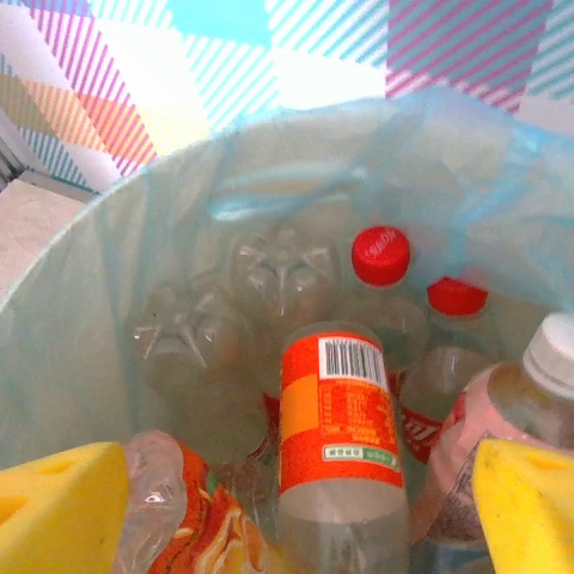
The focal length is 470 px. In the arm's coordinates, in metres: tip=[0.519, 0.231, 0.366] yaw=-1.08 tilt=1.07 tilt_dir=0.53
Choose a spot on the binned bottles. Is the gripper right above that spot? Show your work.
Binned bottles: at (340, 419)
Spot straight below the gripper: (323, 538)
Error right in the picture ≈ 0.009 m
Error up in the picture ≈ 0.047 m
Picture right, in the arm's axes = (cos(yaw), sin(yaw)) = (cos(-1.08), sin(-1.08)) = (0.471, -0.882)
Picture up, in the arm's axes = (-sin(yaw), cos(yaw)) = (0.882, 0.471)
Move = error right × picture right + error up × picture up = 0.009 × (0.471, -0.882) + 0.047 × (0.882, 0.471) = (0.046, 0.014) m
Target = tip + move = (0.519, 0.231) + (0.046, 0.014) = (0.565, 0.245) m
Length of the move = √(0.046² + 0.014²) = 0.048 m
Lined up (within 0.02 m)? 0.048 ≥ 0.02, so no
